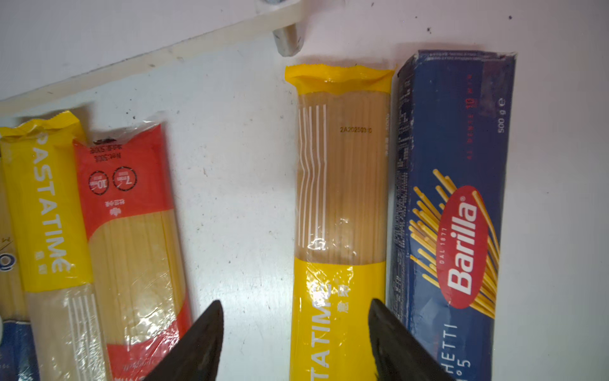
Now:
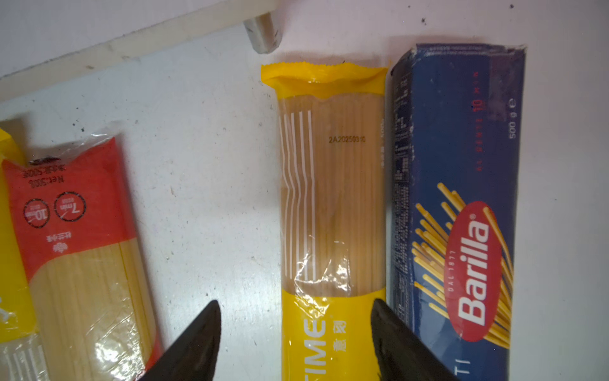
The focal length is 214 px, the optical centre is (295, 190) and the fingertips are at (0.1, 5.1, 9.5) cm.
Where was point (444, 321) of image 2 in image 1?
[435, 290]
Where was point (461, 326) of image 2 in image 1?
[450, 294]
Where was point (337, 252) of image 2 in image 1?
[343, 226]
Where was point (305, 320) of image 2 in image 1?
[314, 284]
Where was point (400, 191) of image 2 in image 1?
[401, 177]
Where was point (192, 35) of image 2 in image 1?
[231, 42]
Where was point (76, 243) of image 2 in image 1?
[128, 209]
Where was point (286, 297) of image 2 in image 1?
[298, 263]
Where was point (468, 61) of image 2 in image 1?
[463, 65]
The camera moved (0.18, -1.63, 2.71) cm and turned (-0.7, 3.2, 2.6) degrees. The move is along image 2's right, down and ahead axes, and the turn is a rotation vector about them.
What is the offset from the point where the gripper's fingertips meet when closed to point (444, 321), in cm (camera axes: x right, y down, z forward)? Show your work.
In image 1: (435, 290)
Lens distortion: small
Without the rotation = (435, 290) rotated by (0.7, -3.2, -2.6) degrees = (422, 278)
Parallax in y = 278 - 321 = -43 px
Pixels from centre = 278 - 190 = 88 px
Depth = (focal length * move down - pixels from centre * move ahead) / parallax = (214 * (-1.63) - 88 * 2.71) / (-43) = (-348.82 - 238.48) / (-43) = -587.3 / (-43) = 13.7 cm
Right of the camera: about 9.7 cm
Down from the camera: about 7.9 cm
From the fingertips = (right, down, depth) - fingertips = (9.7, 7.9, 13.7) - (0.1, 5.1, 9.5) = (9.6, 2.8, 4.2) cm
Would closing now pinch that exact spot? no
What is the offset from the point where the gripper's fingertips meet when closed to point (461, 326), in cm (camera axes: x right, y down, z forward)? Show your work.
In image 1: (450, 294)
Lens distortion: small
Without the rotation = (450, 294) rotated by (0.7, -3.2, -2.6) degrees = (436, 280)
Parallax in y = 280 - 326 = -46 px
Pixels from centre = 280 - 190 = 90 px
Depth = (focal length * move down - pixels from centre * move ahead) / parallax = (214 * (-1.63) - 90 * 2.71) / (-46) = (-348.82 - 243.9) / (-46) = -592.72 / (-46) = 12.9 cm
Right of the camera: about 10.1 cm
Down from the camera: about 7.7 cm
From the fingertips = (right, down, depth) - fingertips = (10.1, 7.7, 12.9) - (0.1, 5.1, 9.5) = (10.0, 2.6, 3.4) cm
Would closing now pinch that exact spot? no
